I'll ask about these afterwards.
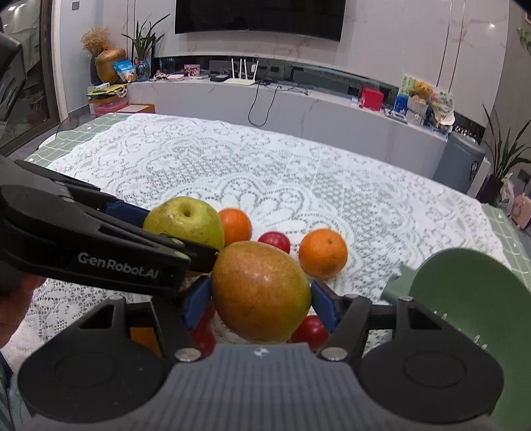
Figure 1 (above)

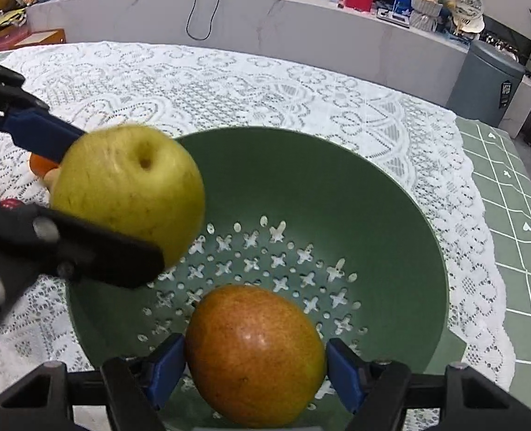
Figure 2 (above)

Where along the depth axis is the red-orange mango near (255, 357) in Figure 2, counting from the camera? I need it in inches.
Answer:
4.5 inches
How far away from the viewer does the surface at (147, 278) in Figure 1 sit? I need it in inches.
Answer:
3.5 inches
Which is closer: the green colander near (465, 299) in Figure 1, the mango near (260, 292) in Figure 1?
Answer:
The mango
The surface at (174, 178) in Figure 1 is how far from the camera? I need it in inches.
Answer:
13.8 inches
